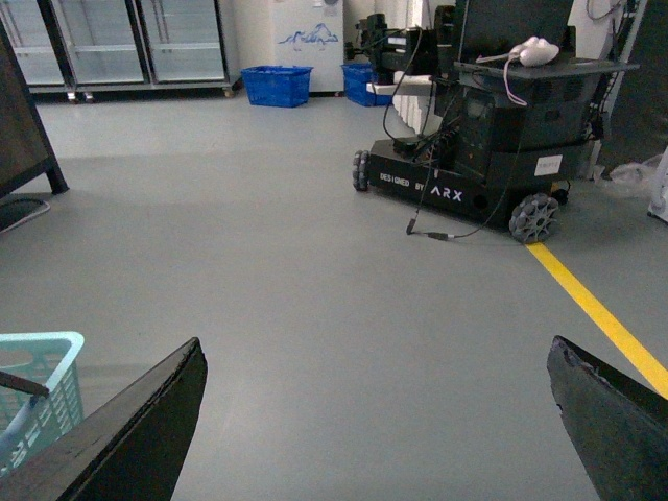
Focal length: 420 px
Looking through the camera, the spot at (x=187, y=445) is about 8.9 centimetres away.
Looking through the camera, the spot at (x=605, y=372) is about 8.4 centimetres away.
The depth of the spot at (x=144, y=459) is 7.5 centimetres.
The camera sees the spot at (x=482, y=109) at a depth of 123.2 centimetres.
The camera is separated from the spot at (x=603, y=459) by 8.2 centimetres.
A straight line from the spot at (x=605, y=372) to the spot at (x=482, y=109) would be 129.6 centimetres long.
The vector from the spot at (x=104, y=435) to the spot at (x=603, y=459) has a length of 9.3 centimetres.
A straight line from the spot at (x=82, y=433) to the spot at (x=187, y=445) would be 2.6 centimetres long.
